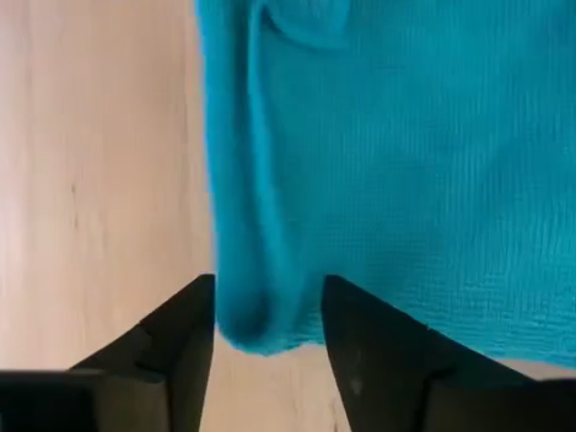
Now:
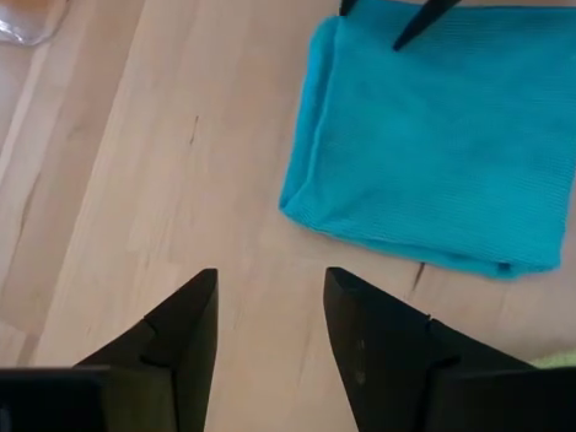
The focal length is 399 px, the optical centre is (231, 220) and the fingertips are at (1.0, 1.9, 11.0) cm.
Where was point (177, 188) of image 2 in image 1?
[79, 289]
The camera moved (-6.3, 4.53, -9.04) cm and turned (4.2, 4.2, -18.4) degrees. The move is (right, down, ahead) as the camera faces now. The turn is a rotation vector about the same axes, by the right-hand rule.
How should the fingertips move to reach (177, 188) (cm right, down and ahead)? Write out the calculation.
Same point in image 1: (79, 289)
Lens distortion: small
Corrected for the turn = (79, 289) rotated by (-4.2, -4.2, 18.4) degrees = (23, 263)
Parallax in x = 23 - 177 = -154 px
Pixels from centre = 23 - 231 = -208 px
Depth = (focal length * move right - pixels from centre * move ahead) / parallax = (399 * (-6.3) - (-208) * (-9.04)) / (-154) = (-2513.7 - 1880.32) / (-154) = -4394.02 / (-154) = 28.5 cm
Right of the camera = (x - centre x) * depth / focal length = (177 - 231) * 28.5 / 399 = -3.9 cm
Down from the camera = (y - centre y) * depth / focal length = (188 - 220) * 28.5 / 399 = -2.3 cm
From the fingertips = (right, down, depth) - fingertips = (-3.9, -2.3, 28.5) - (1.0, 1.9, 11.0) = (-4.9, -4.2, 17.5) cm
Is that point where the fingertips would close? no
